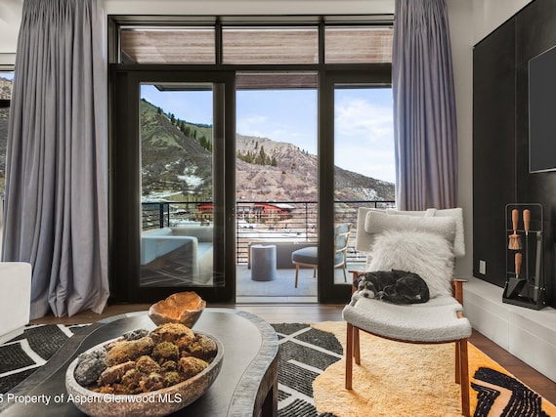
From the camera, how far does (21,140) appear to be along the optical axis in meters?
3.20

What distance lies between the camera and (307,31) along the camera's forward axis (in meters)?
3.46

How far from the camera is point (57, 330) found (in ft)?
8.89

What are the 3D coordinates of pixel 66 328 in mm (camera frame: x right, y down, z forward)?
(-1607, 915, 2755)

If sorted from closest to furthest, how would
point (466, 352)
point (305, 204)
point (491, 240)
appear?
1. point (466, 352)
2. point (491, 240)
3. point (305, 204)

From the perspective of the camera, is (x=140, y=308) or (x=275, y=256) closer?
(x=140, y=308)

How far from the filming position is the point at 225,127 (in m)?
3.39

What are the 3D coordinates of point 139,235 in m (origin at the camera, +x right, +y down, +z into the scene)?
(-1.32, 0.26, 3.44)

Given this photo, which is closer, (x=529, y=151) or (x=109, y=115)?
(x=529, y=151)

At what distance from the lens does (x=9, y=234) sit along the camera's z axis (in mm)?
3192

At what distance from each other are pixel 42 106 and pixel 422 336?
11.3 ft

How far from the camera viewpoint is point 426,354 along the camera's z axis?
2.23m

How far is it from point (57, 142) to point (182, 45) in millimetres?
1443

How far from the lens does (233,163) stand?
3376mm

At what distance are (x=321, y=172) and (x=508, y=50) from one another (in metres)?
1.72

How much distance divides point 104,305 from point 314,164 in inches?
182

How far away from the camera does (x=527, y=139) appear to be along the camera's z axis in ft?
8.35

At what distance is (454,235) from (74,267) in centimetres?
306

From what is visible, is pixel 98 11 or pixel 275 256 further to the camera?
pixel 275 256

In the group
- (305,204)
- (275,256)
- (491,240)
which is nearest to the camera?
(491,240)

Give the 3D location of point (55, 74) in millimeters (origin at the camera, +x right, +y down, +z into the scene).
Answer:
(-1959, -1177, 3181)

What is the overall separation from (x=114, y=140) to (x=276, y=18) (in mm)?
1903

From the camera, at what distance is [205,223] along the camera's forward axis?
3.45 m
